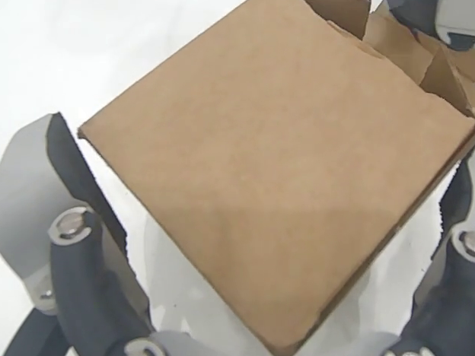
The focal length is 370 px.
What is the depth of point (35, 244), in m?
0.08
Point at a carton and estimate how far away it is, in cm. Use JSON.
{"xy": [278, 151], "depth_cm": 9.7}
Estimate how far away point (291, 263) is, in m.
0.09
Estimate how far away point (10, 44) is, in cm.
22.0
